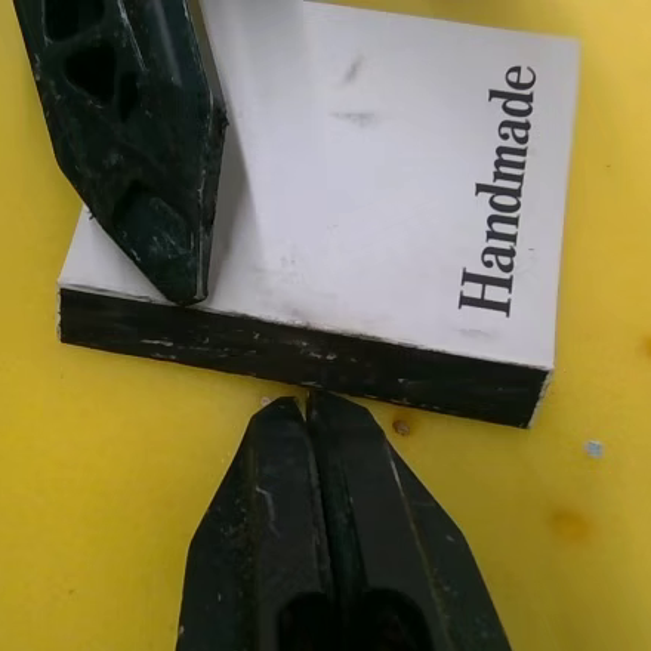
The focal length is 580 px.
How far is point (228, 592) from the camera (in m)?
0.060
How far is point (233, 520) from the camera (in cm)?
6.9
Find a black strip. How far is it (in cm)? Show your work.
Location: (497, 392)
Opposite edges: (60, 312), (537, 399)
Size in the image = √((537 - 60)² + (399 - 312)²) = 485 px
Physical size ≈ 8.2 cm
Depth = focal length · physical size / size in the image = 580 · 8.2 / 485 = 9.8 cm
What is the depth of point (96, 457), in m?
0.099
